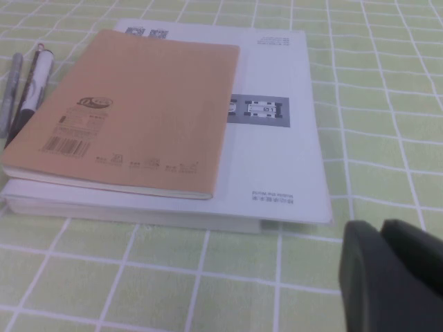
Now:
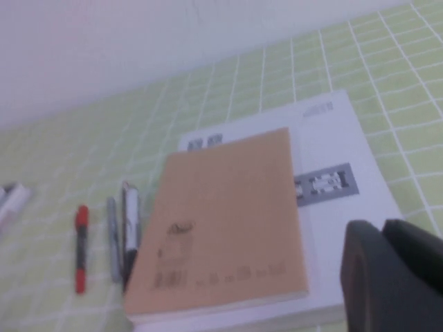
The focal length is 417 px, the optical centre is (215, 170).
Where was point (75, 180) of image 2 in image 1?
out of view
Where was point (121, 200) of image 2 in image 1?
[31, 61]
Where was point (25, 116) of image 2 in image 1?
out of view
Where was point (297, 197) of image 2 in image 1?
[229, 113]
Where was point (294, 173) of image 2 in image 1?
[233, 91]
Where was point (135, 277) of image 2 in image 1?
[26, 133]
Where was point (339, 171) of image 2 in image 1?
[277, 103]
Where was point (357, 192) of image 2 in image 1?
[288, 126]
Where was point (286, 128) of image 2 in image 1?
[238, 48]
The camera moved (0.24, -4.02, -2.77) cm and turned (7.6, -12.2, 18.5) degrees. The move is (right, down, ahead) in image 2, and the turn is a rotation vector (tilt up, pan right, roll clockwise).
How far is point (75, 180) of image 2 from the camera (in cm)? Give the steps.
Same point in image 1: out of view, so can't triangulate
Depth by eye ≈ 61.0 cm
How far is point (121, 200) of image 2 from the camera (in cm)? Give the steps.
Same point in image 1: (31, 61)
Lens distortion: small
With the camera's turn undone = (31, 61) rotated by (-7.6, 12.2, -18.5) degrees = (116, 168)
Shift in y = 168 − 200 = -32 px
Pixels from centre = 168 − 170 = -2 px
Depth = (focal length × move down − pixels from centre × move ahead) / shift = (417 × (-4.02) − (-2) × (-2.77)) / (-32) = (-1676.34 − 5.54) / (-32) = -1681.88 / (-32) = 52.6 cm
